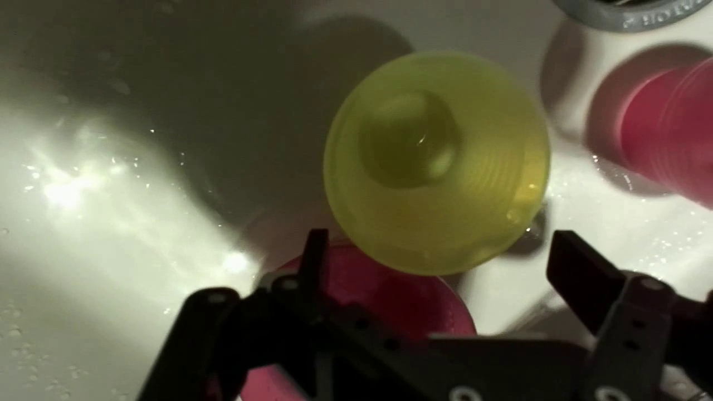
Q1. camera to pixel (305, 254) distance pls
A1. 0.136 m.

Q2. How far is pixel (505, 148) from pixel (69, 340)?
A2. 0.222 m.

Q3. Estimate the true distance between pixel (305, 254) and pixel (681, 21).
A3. 0.217 m.

